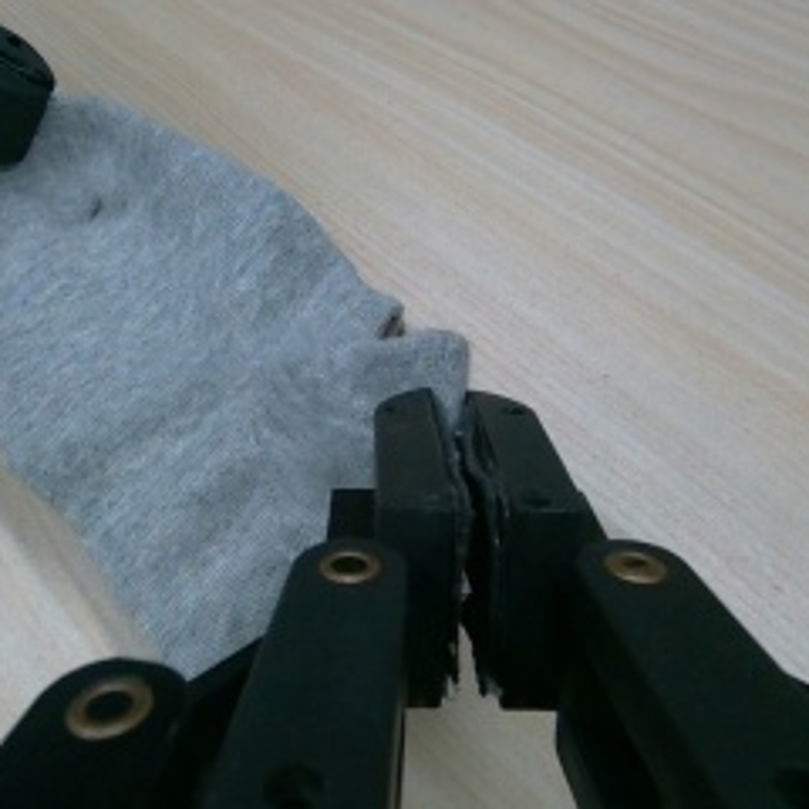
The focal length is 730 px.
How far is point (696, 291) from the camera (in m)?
0.176
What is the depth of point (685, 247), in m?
0.183
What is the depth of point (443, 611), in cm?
7.8
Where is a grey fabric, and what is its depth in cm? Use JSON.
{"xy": [173, 348], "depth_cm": 16.2}
